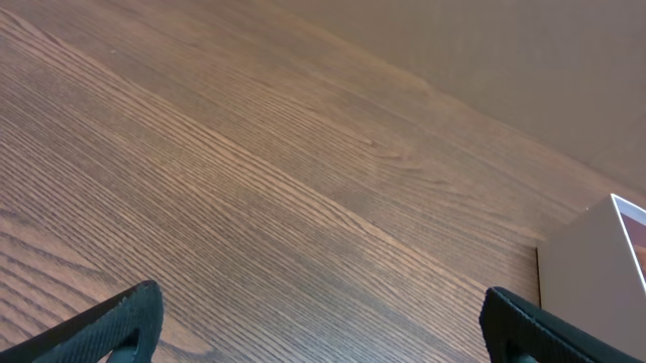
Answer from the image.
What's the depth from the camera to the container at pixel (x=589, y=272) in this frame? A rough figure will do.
258 mm
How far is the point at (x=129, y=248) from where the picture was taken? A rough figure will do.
226 mm
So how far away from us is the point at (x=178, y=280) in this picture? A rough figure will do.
222 mm
